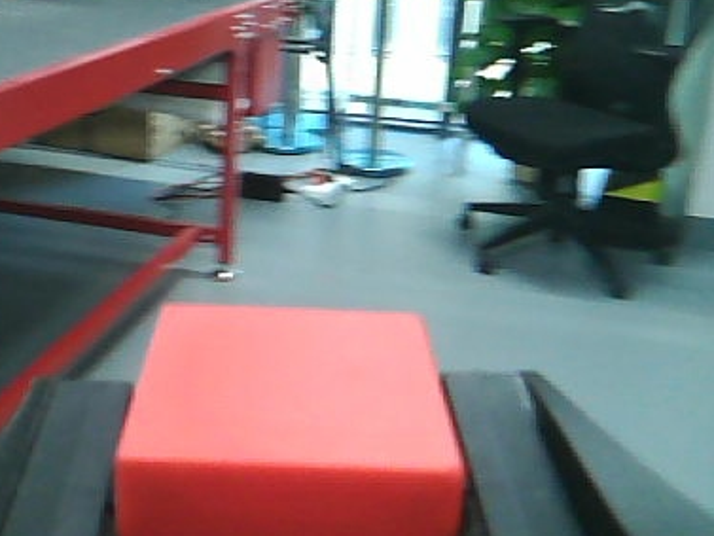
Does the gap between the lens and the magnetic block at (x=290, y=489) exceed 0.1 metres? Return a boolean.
false
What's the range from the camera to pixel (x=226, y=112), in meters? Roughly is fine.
Close to 2.5 metres.
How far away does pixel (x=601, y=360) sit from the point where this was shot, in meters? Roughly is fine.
The depth is 2.3 metres.
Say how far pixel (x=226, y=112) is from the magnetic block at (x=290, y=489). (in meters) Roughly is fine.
I'd say 2.4 metres.
